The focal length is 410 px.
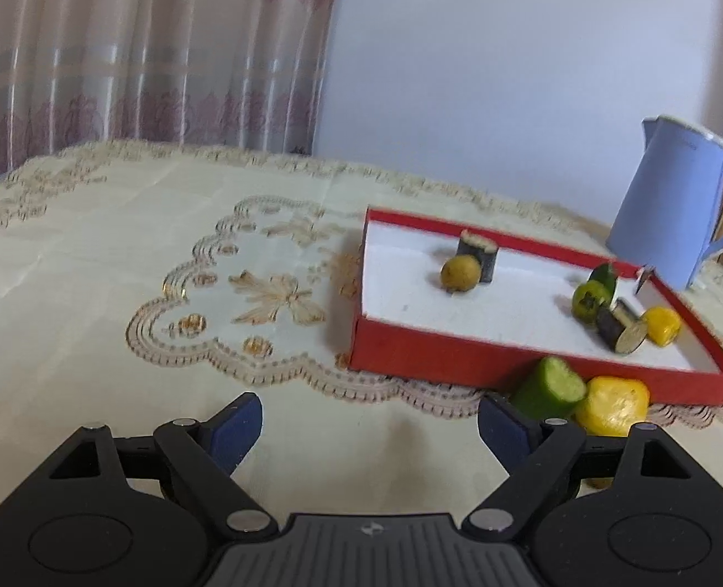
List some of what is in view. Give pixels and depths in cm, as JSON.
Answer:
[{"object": "embroidered tablecloth", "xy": [153, 264], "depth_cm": 28.4}, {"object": "red tray", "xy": [430, 360], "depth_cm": 21.4}, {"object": "brown round fruit", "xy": [460, 273], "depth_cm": 30.3}, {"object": "blue kettle", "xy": [678, 209], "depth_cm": 43.3}]

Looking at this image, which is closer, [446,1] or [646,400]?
[646,400]

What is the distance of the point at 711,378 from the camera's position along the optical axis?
0.215 metres

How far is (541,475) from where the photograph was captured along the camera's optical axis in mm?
71

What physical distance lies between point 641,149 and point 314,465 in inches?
48.84

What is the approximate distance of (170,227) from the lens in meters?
0.341

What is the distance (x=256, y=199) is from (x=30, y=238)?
0.242 m

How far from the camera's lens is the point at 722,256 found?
76.3 centimetres

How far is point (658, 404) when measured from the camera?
23.4 centimetres

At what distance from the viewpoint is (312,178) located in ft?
1.730

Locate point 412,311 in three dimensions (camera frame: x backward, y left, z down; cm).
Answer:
(-28.4, -3.5, 1.2)

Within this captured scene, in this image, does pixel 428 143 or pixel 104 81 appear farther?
pixel 428 143

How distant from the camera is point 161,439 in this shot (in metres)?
0.084

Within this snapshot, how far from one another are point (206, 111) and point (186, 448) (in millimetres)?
1031

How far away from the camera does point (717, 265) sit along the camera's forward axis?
69.6 centimetres

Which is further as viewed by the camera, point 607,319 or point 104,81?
point 104,81

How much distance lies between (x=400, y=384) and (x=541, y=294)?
0.634 ft

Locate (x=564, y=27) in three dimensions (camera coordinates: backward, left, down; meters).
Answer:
(-0.888, -0.567, -0.758)
